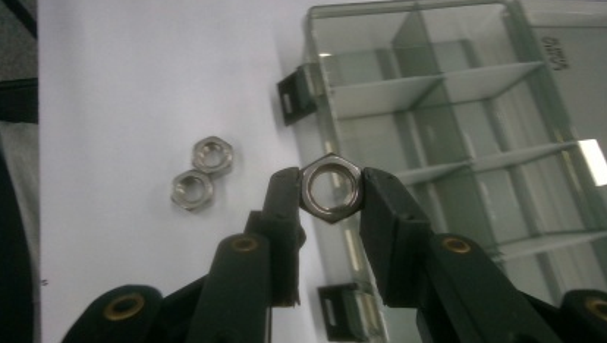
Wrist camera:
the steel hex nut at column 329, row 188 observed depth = 7 inches
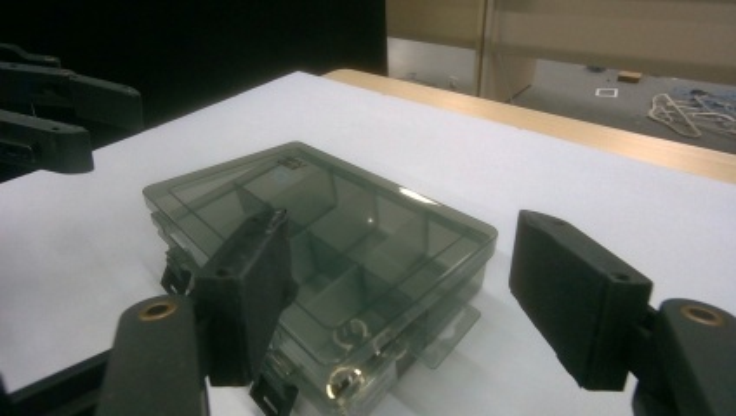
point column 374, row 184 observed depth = 11 inches
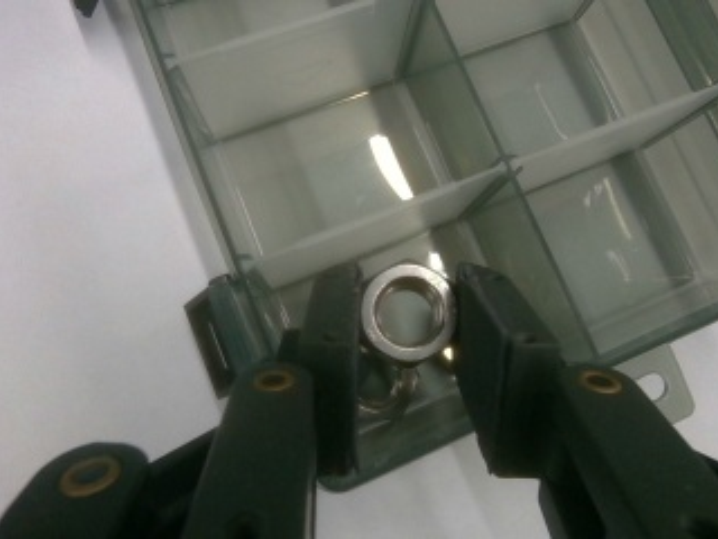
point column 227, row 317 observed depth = 4 inches
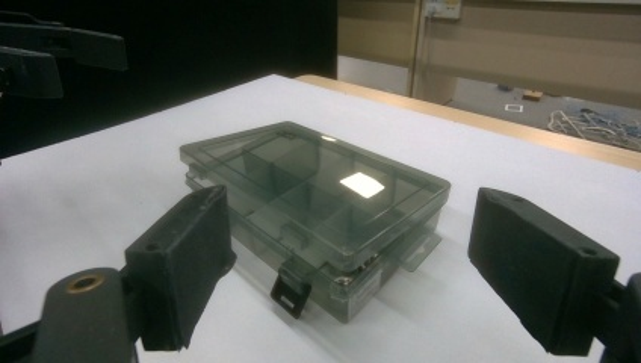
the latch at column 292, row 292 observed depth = 9 inches
